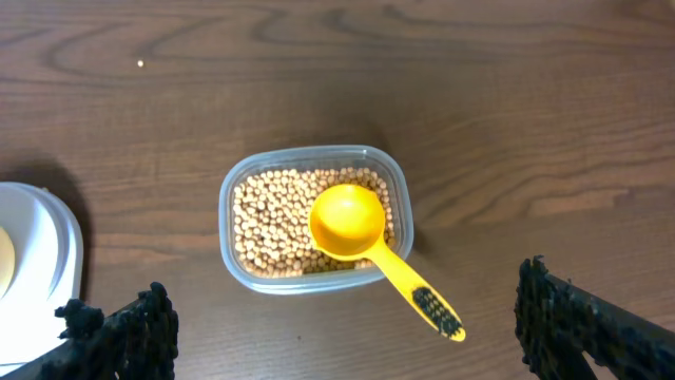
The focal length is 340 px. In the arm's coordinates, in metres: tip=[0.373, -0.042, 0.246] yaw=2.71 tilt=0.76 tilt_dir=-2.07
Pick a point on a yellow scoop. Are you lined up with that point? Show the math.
Yellow scoop: at (348, 220)
Spot straight below the gripper: (318, 306)
Gap right in the picture ≈ 0.022 m
Gap up in the picture ≈ 0.071 m
Picture right, in the arm's axes = (cos(yaw), sin(yaw)) = (cos(2.71), sin(2.71)) = (-0.908, 0.418)
Picture up, in the arm's axes = (-sin(yaw), cos(yaw)) = (-0.418, -0.908)
Move = gap right × picture right + gap up × picture up = 0.022 × (-0.908, 0.418) + 0.071 × (-0.418, -0.908) = (-0.050, -0.055) m
Target = tip + move = (0.373, -0.042) + (-0.050, -0.055) = (0.323, -0.097) m
Length of the move = √((-0.050)² + (-0.055)²) = 0.074 m
Lined up (within 0.02 m)? 0.074 ≥ 0.02, so no
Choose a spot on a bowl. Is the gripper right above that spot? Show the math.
Bowl: at (331, 156)
Spot straight below the gripper: (318, 306)
Gap right in the picture ≈ 0.007 m
Gap up in the picture ≈ 0.126 m
Picture right, in the arm's axes = (cos(yaw), sin(yaw)) = (cos(2.71), sin(2.71)) = (-0.908, 0.418)
Picture up, in the arm's axes = (-sin(yaw), cos(yaw)) = (-0.418, -0.908)
Move = gap right × picture right + gap up × picture up = 0.007 × (-0.908, 0.418) + 0.126 × (-0.418, -0.908) = (-0.059, -0.111) m
Target = tip + move = (0.373, -0.042) + (-0.059, -0.111) = (0.314, -0.153) m
Length of the move = √((-0.059)² + (-0.111)²) = 0.126 m
Lined up (within 0.02 m)? 0.126 ≥ 0.02, so no
